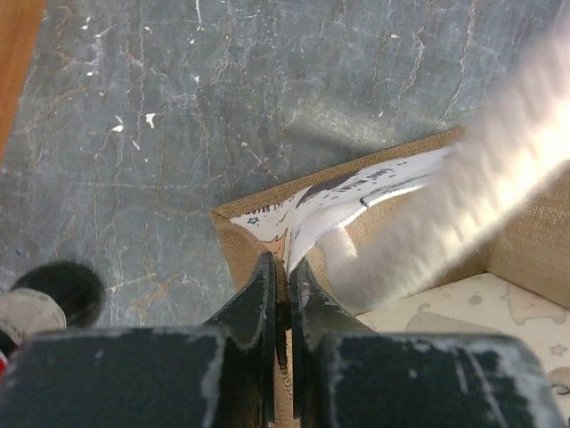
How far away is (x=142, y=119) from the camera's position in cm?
26.0

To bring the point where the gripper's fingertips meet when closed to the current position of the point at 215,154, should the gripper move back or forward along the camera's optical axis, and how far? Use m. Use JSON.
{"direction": "forward", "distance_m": 0.121}

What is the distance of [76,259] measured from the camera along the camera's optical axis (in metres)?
0.27

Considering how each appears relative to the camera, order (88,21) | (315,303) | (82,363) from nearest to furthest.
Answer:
(82,363) → (315,303) → (88,21)

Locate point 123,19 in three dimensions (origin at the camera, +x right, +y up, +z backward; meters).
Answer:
(-0.120, 0.139, -0.247)

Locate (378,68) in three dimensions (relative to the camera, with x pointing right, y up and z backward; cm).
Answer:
(6.9, 11.4, -27.1)

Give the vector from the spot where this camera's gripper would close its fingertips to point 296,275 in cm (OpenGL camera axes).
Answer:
(0.4, -0.1, 3.5)

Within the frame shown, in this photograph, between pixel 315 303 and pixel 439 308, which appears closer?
pixel 315 303

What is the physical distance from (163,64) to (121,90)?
1.43 inches

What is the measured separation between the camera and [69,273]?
0.26 meters

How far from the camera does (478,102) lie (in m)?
0.28

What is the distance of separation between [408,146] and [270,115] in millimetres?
113

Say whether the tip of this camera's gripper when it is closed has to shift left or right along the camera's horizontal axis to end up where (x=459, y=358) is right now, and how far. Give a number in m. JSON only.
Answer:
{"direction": "right", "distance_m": 0.018}

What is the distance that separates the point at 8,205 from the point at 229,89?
189 mm

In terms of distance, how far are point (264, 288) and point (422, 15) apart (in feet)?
0.87

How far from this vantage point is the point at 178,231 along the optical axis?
27.7cm

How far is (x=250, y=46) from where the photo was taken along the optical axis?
0.26 metres

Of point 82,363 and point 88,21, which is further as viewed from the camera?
point 88,21

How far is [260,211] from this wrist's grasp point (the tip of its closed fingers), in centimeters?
11.4

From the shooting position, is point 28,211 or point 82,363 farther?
point 28,211

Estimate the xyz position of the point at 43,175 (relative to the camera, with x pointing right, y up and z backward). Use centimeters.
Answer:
(-18.6, 2.9, -25.9)

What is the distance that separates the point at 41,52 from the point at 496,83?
0.35 m

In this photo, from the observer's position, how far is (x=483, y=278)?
11.46 inches

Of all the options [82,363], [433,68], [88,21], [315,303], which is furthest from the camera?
[433,68]

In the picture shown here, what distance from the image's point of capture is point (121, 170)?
0.868ft

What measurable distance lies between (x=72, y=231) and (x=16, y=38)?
0.446ft

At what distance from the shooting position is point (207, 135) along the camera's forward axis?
267 millimetres
